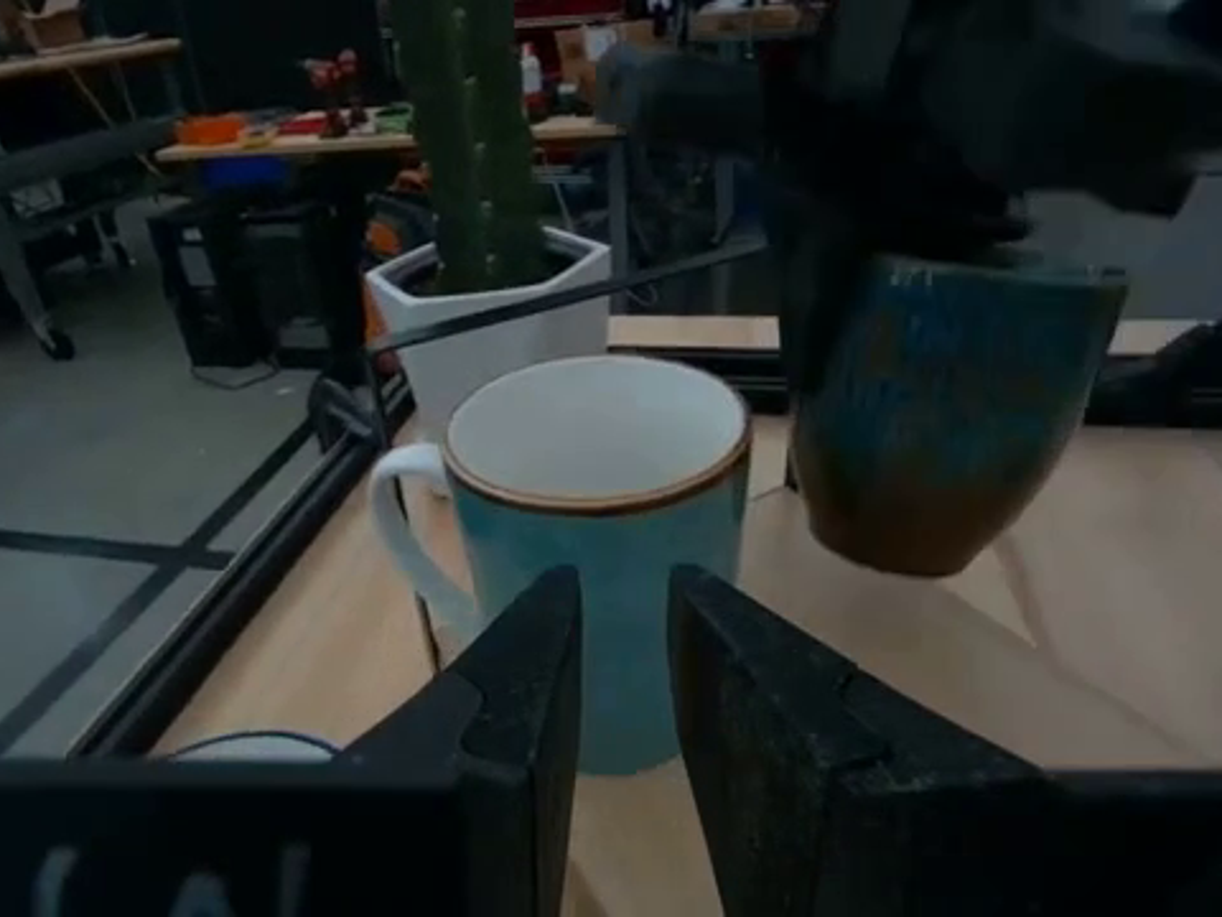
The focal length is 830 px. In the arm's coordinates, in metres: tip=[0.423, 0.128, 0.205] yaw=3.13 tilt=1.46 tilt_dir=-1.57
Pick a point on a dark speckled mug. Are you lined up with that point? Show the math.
Dark speckled mug: at (950, 406)
Where the gripper would land if lowered vertically: below the image
Gap right in the image ≈ 0.101 m
Gap up in the image ≈ 0.135 m
Image right, in the arm's axes = (cos(yaw), sin(yaw)) = (cos(3.13), sin(3.13)) = (-1.000, 0.012)
Image up, in the arm's axes = (-sin(yaw), cos(yaw)) = (-0.012, -1.000)
Move = gap right · image right + gap up · image up = 0.101 · (-1.000, 0.012) + 0.135 · (-0.012, -1.000) = (-0.103, -0.134) m
Goal = tip + move = (0.423, 0.128) + (-0.103, -0.134) = (0.320, -0.006) m
Length of the move = √((-0.103)² + (-0.134)²) = 0.169 m
Lined up (within 0.02 m)? 0.169 ≥ 0.02, so no
